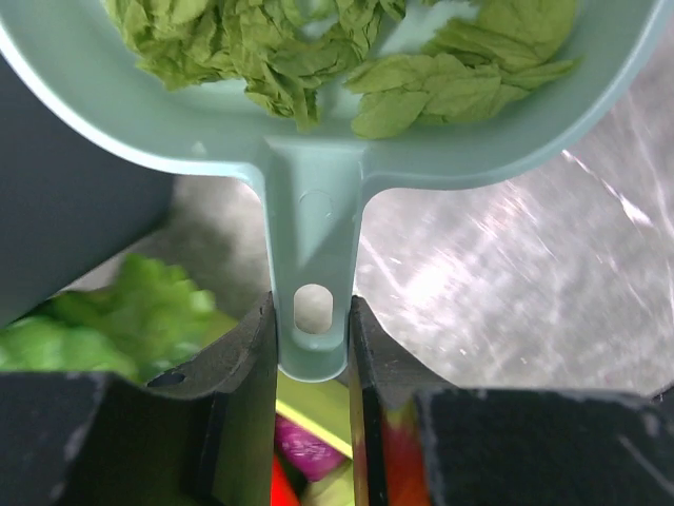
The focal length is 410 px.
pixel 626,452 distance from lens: 0.031 m.
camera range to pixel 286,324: 0.133 m.
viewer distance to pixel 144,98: 0.111 m.
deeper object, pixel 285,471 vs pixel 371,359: Pixel 285,471.
